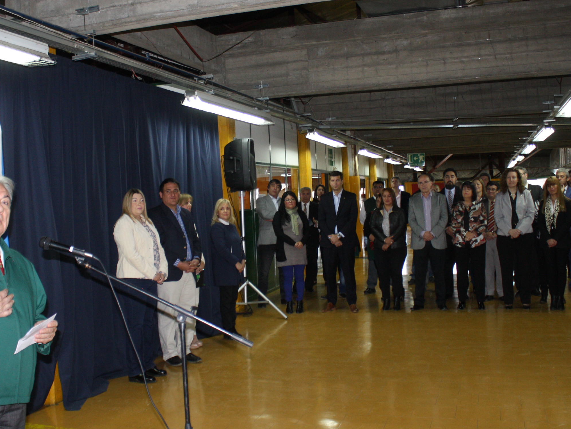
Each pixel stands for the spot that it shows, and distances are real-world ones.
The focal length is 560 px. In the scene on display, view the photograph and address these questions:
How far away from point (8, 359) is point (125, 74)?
4.51 m

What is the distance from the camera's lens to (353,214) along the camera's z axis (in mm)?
7645

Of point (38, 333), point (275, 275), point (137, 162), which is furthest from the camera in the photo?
point (275, 275)

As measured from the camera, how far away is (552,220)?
7.21 metres

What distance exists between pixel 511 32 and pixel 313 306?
4.49 meters

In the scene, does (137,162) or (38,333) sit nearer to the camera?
(38,333)

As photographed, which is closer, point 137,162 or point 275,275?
point 137,162

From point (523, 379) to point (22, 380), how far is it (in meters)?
3.84

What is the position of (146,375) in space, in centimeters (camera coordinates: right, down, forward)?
(-126, 145, 496)

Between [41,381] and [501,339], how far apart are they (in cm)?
440

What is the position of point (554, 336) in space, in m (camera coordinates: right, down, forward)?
(2.74, 1.24, 5.86)

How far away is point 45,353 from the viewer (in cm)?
231

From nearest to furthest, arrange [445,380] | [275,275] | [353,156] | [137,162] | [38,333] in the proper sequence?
[38,333], [445,380], [137,162], [275,275], [353,156]

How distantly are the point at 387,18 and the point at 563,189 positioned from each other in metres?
3.22

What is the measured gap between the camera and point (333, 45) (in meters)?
7.74

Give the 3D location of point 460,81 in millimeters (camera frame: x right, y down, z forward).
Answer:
(2336, -1780, 7582)

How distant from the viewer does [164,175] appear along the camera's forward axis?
5988mm

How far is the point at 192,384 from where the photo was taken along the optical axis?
15.5 ft

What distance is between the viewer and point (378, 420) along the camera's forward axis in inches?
151

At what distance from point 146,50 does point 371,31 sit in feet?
10.1

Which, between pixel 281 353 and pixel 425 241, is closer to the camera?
pixel 281 353

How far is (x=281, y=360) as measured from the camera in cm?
536

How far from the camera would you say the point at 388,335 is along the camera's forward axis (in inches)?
244
